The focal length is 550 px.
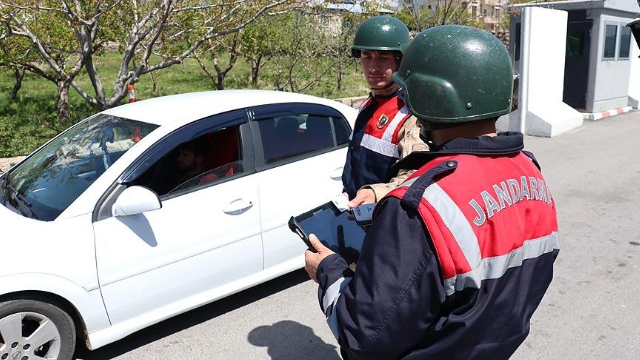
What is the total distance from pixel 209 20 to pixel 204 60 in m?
14.1

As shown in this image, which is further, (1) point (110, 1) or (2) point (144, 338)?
(1) point (110, 1)

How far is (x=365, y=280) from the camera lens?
1339 millimetres

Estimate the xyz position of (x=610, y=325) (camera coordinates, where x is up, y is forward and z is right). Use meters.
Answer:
(-0.98, 3.71, 1.95)

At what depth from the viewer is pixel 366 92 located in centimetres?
1730

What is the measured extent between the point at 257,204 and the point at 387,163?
132cm

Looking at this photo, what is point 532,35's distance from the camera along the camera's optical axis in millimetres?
10766

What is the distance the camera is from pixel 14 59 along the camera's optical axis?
948cm

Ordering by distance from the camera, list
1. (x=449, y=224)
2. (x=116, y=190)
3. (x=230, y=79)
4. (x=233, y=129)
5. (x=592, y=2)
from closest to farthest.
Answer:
(x=449, y=224), (x=116, y=190), (x=233, y=129), (x=592, y=2), (x=230, y=79)

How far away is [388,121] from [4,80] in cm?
1916

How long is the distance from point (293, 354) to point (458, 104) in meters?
2.44

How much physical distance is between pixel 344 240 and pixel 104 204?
1.83 meters

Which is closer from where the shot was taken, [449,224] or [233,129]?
[449,224]

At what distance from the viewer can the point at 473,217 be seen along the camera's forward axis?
4.25ft

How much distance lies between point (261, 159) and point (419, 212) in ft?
8.72

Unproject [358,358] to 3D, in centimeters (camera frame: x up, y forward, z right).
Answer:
(-45, 140, 10)

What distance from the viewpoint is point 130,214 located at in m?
3.12

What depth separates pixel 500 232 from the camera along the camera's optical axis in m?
1.33

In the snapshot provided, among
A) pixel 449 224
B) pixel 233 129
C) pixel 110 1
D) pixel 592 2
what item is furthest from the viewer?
pixel 592 2

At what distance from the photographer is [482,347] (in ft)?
4.57

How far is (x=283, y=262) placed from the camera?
3.98m

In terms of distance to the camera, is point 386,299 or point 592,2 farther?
point 592,2

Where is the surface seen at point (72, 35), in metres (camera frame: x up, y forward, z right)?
(2.41, 9.20, -4.11)
